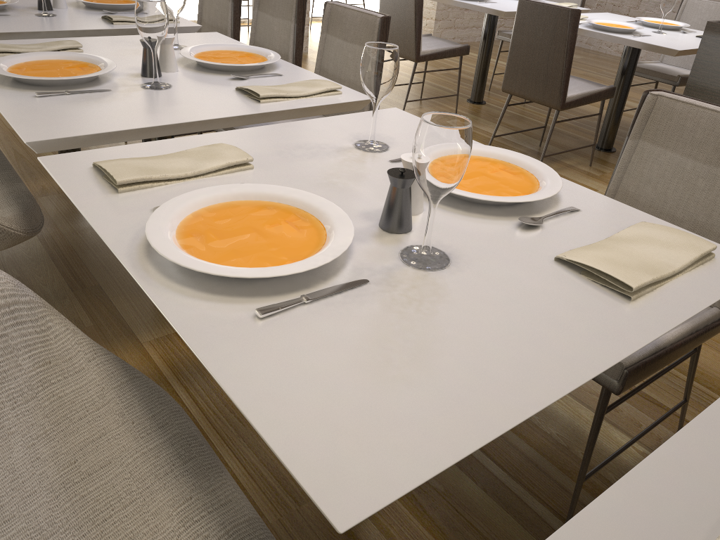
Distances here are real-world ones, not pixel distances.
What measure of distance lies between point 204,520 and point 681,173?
134 centimetres

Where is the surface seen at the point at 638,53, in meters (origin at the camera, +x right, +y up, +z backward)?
(1.68, 1.15, -3.76)

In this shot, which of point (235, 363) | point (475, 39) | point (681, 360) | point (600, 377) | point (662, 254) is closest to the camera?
point (235, 363)

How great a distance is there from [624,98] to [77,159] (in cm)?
353

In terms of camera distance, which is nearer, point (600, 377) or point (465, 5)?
point (600, 377)

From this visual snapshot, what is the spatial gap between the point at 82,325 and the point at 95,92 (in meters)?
0.77

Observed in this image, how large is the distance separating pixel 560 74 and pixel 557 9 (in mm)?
320

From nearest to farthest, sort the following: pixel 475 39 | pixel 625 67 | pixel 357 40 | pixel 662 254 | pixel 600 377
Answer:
pixel 662 254, pixel 600 377, pixel 357 40, pixel 625 67, pixel 475 39

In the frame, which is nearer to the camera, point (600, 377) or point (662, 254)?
point (662, 254)

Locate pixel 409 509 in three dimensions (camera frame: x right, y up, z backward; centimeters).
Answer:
(12, -63, -148)

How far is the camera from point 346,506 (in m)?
0.57

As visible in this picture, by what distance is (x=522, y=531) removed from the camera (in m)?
1.46

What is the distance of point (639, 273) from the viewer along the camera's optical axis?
0.97m

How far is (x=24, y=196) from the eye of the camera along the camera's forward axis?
1603 millimetres

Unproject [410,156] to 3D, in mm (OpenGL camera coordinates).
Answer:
(92, 157, -1120)

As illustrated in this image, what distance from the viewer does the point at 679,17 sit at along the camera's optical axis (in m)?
4.35

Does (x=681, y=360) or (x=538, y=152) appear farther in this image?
(x=538, y=152)

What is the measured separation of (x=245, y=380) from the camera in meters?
0.71

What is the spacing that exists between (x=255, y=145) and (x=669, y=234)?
86 cm

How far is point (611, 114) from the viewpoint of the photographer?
394 centimetres

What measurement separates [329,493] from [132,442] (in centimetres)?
48

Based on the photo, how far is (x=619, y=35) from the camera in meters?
3.40

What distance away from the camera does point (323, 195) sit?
1180 mm
